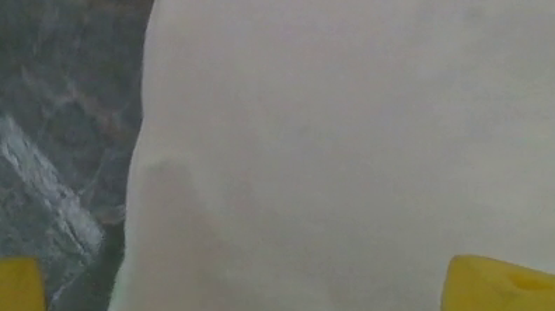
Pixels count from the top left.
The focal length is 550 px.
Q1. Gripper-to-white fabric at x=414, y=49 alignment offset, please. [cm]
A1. 4.2 cm right, 2.0 cm up

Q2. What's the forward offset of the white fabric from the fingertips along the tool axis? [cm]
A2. 5.5 cm

